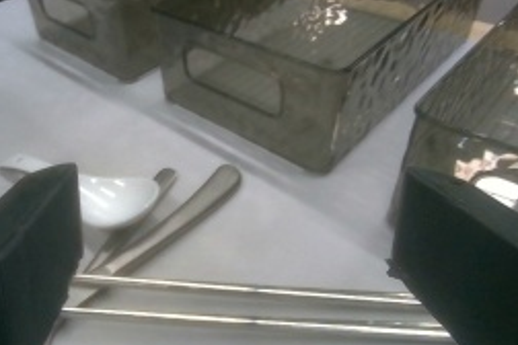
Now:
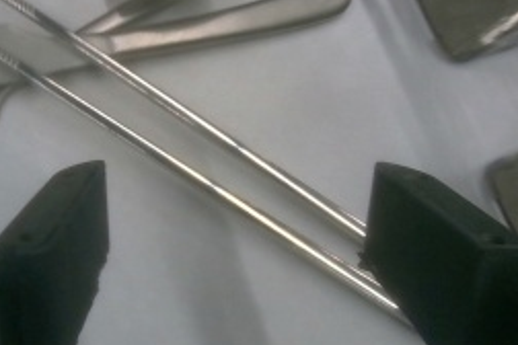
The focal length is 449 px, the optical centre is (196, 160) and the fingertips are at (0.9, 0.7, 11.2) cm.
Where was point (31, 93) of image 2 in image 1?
[67, 329]
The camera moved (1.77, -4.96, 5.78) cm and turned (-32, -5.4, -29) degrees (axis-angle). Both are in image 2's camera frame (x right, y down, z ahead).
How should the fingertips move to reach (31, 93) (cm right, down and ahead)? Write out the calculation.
Same point in image 1: (67, 329)
Lens distortion: small
Corrected for the turn = (67, 329) rotated by (32, 5.4, 29) degrees = (112, 9)
Parallax in y = 9 - 93 = -84 px
Pixels from centre = 9 - 160 = -151 px
Depth = (focal length * move down - pixels from centre * move ahead) / parallax = (449 * (-4.96) - (-151) * 5.78) / (-84) = (-2227.04 - (-872.78)) / (-84) = -1354.26 / (-84) = 16.1 cm
Right of the camera = (x - centre x) * depth / focal length = (31 - 196) * 16.1 / 449 = -5.9 cm
Down from the camera = (y - centre y) * depth / focal length = (93 - 160) * 16.1 / 449 = -2.4 cm
Offset = (right, down, depth) - fingertips = (-5.9, -2.4, 16.1) - (0.9, 0.7, 11.2) = (-6.8, -3.1, 4.9) cm
If I closed now, would that point be between the fingertips? no
